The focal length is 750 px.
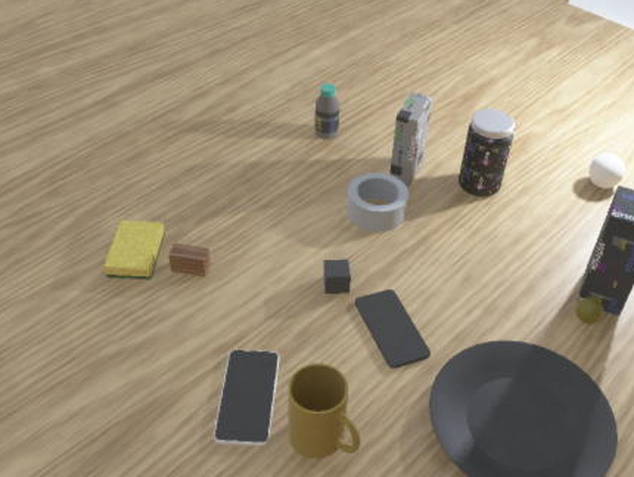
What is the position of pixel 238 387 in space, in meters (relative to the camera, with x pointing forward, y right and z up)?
(1.068, -0.112, -0.212)

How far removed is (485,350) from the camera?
1.11m

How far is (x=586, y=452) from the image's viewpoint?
1.00 metres

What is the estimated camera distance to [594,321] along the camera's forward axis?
115.5 centimetres

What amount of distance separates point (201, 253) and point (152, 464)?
0.36 metres

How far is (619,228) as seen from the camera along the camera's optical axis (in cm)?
108.5

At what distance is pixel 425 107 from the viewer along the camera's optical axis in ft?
4.41

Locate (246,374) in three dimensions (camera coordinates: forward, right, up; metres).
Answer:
(1.085, -0.101, -0.196)

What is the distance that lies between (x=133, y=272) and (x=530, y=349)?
63.4cm

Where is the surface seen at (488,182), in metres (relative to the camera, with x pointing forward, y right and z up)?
(1.369, 0.318, 0.104)

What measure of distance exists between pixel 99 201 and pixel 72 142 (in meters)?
0.19

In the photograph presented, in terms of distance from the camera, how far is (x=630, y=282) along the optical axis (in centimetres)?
113.8

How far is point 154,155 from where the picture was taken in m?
1.46

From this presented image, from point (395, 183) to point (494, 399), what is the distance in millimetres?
448

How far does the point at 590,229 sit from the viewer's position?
1.34 meters

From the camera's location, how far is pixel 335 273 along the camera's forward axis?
119.0cm
